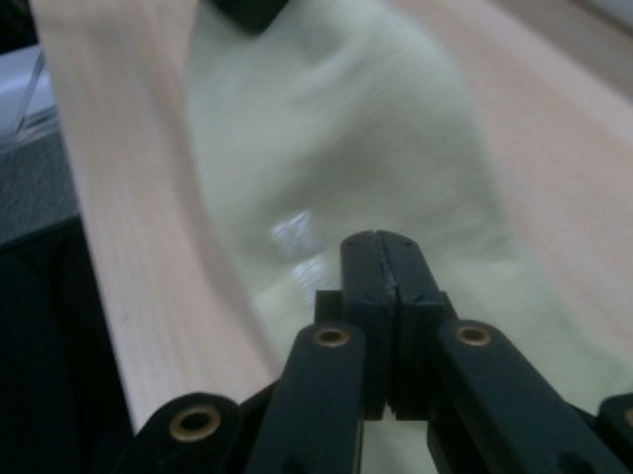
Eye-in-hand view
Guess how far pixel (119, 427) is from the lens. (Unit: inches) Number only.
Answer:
8.3
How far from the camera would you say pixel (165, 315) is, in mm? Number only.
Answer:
142
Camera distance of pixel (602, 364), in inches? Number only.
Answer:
4.6
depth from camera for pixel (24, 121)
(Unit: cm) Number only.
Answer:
108.2
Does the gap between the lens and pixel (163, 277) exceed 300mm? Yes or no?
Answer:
no
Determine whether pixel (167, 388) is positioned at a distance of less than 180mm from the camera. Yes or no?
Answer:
yes
